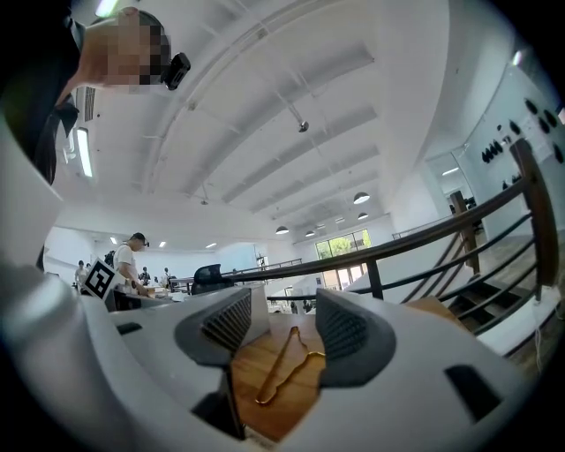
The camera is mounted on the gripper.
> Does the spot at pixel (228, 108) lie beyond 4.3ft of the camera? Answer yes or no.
Yes
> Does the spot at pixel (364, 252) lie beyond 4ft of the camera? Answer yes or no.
No
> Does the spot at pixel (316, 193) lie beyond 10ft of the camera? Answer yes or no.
Yes
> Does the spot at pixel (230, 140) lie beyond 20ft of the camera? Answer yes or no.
No
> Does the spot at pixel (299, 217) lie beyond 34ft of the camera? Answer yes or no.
No
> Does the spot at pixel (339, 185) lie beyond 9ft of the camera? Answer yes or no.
Yes
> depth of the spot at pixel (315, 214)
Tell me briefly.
Roughly 21.0ft.
